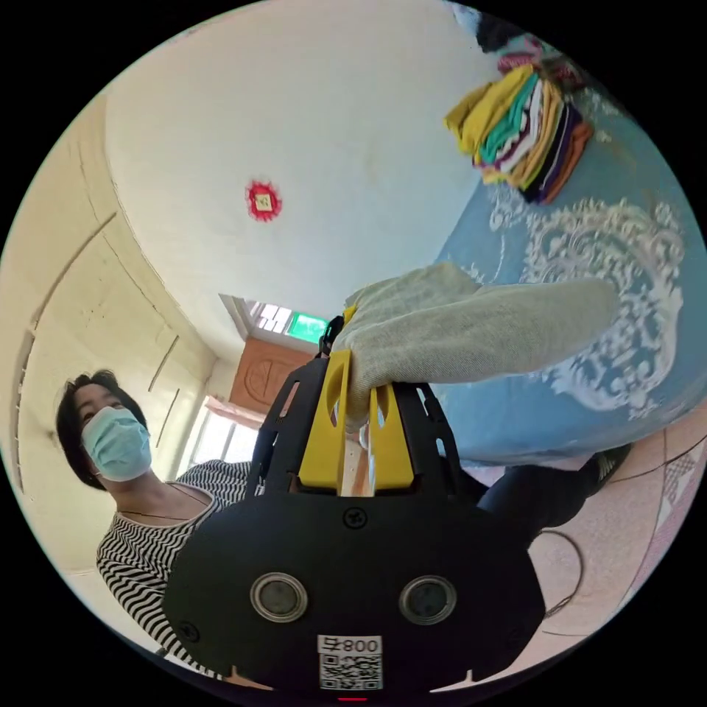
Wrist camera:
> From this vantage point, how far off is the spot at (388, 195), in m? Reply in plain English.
Along the camera's viewing axis, the spot at (388, 195) is 0.846 metres out.
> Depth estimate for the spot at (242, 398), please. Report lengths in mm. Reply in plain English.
The camera is separated from the spot at (242, 398) by 2848 millimetres.
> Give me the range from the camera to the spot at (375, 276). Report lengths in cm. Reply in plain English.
The spot at (375, 276) sits 142.3 centimetres from the camera.
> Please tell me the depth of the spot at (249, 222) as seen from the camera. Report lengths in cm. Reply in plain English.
From the viewpoint of this photo, the spot at (249, 222) is 108.2 centimetres away.
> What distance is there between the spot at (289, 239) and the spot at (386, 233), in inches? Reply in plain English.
The distance of the spot at (289, 239) from the spot at (386, 233) is about 25.1 inches.
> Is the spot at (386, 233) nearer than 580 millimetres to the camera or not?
No
